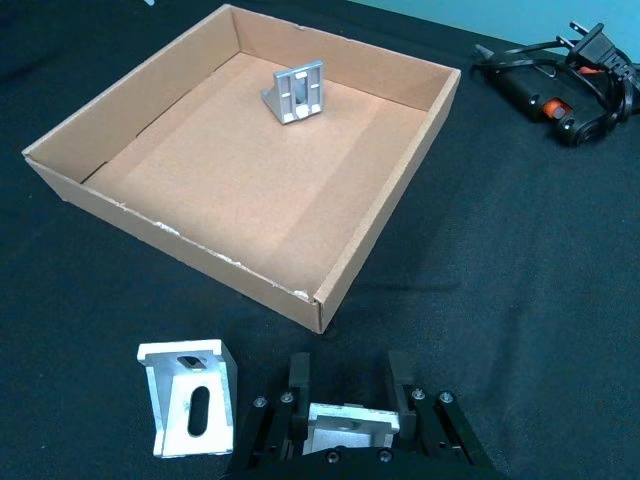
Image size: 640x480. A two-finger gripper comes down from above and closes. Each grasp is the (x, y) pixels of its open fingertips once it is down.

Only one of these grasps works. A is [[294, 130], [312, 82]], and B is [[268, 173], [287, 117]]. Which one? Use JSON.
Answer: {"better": "A", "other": "finger_hits_object"}

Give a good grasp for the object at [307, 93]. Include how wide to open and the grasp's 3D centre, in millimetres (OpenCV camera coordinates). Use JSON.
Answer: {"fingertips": [[256, 126], [337, 83]], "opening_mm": 76, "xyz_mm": [-15, -102, 291]}

